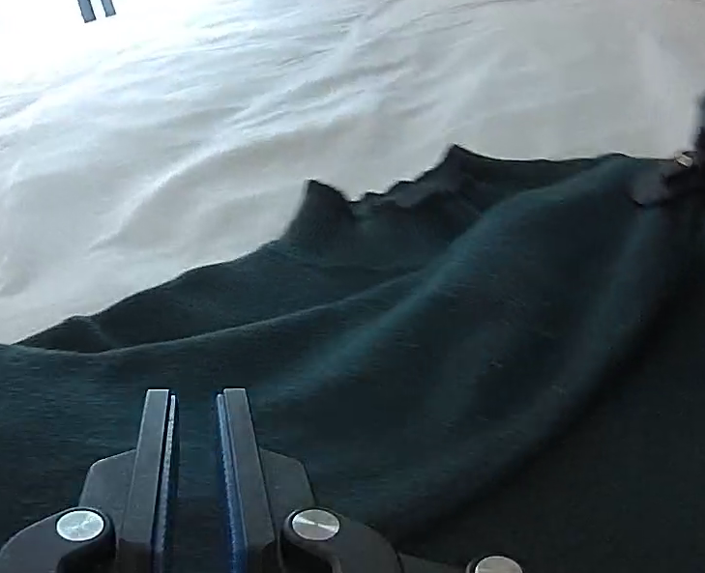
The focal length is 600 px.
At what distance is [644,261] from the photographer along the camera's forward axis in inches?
9.10

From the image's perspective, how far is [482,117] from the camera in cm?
44.2

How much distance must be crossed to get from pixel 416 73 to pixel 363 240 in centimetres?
29.2

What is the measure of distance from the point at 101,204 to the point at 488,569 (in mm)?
380

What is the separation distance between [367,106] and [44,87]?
0.52m

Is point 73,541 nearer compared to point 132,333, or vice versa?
point 73,541

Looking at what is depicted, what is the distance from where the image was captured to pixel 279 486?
91mm

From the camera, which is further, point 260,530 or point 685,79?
point 685,79

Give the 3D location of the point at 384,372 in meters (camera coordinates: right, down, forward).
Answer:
(0.012, 0.031, 0.218)

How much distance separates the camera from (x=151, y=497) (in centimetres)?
8.2

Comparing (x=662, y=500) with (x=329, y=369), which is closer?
(x=662, y=500)

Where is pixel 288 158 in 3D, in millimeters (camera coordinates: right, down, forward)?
(-44, -90, 412)

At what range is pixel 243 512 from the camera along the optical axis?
0.267 feet

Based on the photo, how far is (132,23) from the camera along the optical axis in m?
1.06

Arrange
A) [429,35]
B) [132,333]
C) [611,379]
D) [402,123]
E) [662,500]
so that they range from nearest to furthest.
[662,500]
[611,379]
[132,333]
[402,123]
[429,35]

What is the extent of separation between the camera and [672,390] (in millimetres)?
197

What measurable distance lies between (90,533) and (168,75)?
66.7 cm

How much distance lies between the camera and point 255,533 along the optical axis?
0.08 m

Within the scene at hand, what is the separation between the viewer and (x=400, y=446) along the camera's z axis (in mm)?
195

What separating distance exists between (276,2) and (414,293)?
0.91 metres

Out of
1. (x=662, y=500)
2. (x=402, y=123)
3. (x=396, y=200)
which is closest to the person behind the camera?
(x=662, y=500)

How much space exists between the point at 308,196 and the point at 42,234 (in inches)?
7.35

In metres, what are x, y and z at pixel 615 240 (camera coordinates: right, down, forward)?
(0.119, -0.019, 0.249)
